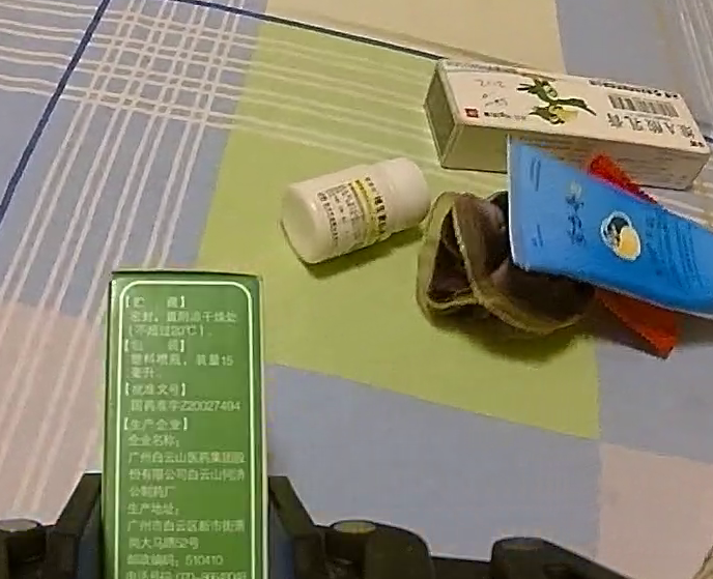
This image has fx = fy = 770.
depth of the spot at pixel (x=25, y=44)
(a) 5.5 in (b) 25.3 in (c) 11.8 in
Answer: (c) 11.8 in
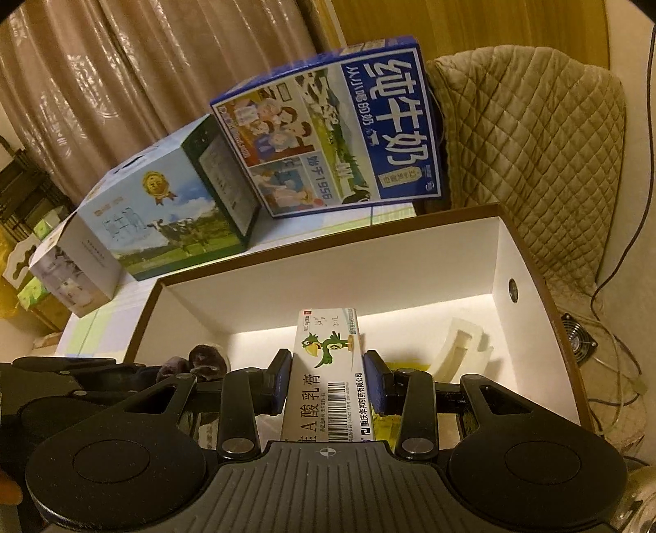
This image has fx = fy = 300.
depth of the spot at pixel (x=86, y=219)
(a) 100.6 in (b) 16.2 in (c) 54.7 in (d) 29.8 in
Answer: (b) 16.2 in
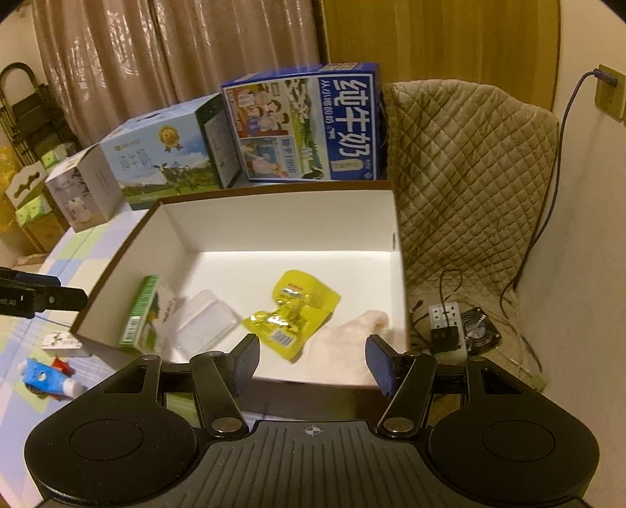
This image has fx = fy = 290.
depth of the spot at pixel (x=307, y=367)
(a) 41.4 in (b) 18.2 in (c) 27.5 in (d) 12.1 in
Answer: (d) 12.1 in
